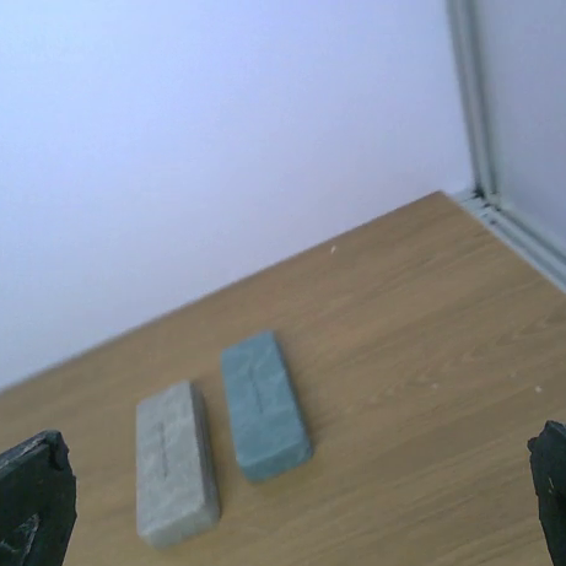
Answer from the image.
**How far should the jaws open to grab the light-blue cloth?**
65 mm

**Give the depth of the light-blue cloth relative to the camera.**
417 mm

